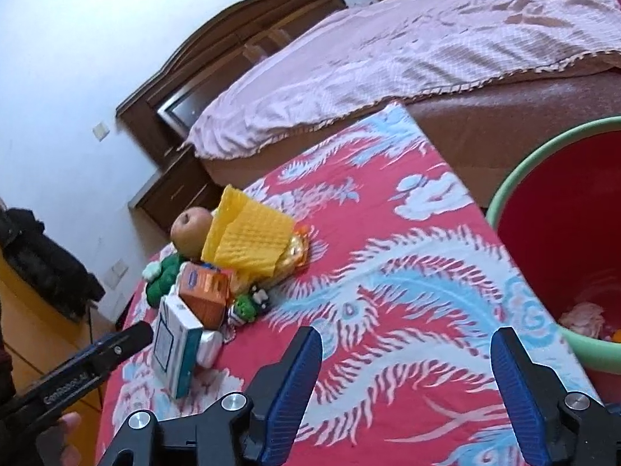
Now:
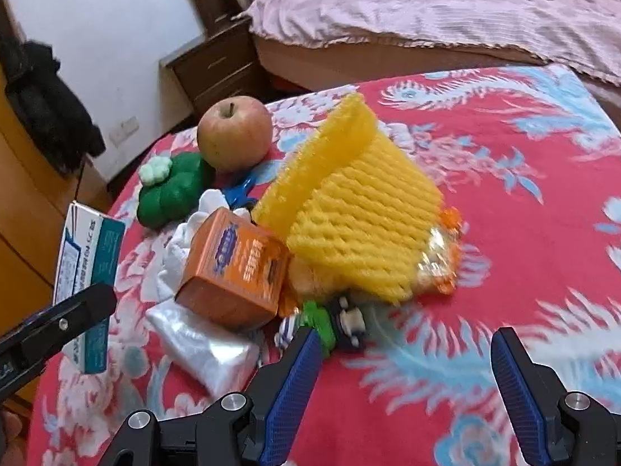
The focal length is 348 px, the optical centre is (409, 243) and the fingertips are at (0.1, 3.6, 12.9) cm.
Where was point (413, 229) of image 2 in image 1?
[276, 239]
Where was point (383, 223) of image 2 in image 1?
[257, 240]
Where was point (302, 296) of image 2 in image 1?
[236, 294]
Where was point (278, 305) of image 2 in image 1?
[225, 301]
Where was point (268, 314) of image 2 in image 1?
[220, 306]
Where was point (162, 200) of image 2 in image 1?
[161, 286]
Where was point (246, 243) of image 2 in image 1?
[203, 275]
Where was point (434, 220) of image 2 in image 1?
[291, 233]
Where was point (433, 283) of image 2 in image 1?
[294, 263]
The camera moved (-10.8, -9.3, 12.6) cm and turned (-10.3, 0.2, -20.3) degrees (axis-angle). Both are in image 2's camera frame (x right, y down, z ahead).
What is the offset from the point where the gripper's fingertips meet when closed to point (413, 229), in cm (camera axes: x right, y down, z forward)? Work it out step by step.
Match in image 1: (276, 239)
Lens distortion: too large to triangulate
Estimated depth: about 17.1 cm
Right of the camera = (x - centre x) * depth / focal length = (413 - 409) * 17.1 / 348 = 0.2 cm
Down from the camera = (y - centre y) * depth / focal length = (229 - 243) * 17.1 / 348 = -0.7 cm
From the fingertips = (right, down, depth) - fingertips = (0.2, -0.7, 17.1) - (0.1, 3.6, 12.9) = (0.1, -4.3, 4.2) cm
If I closed now, would that point be between the fingertips? no
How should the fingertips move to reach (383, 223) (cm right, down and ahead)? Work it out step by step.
Match in image 1: (257, 240)
Lens distortion: too large to triangulate
Estimated depth: about 15.9 cm
Right of the camera = (x - centre x) * depth / focal length = (383 - 409) * 15.9 / 348 = -1.2 cm
Down from the camera = (y - centre y) * depth / focal length = (223 - 243) * 15.9 / 348 = -0.9 cm
From the fingertips = (right, down, depth) - fingertips = (-1.2, -0.9, 15.9) - (0.1, 3.6, 12.9) = (-1.3, -4.5, 3.0) cm
If I closed now, would that point be between the fingertips? no
